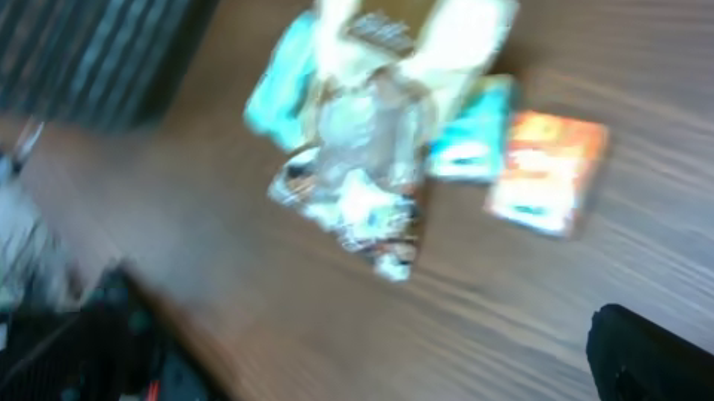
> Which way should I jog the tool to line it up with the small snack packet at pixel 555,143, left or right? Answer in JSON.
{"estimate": "right"}
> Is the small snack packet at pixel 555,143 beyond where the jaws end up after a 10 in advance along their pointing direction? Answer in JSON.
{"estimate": false}
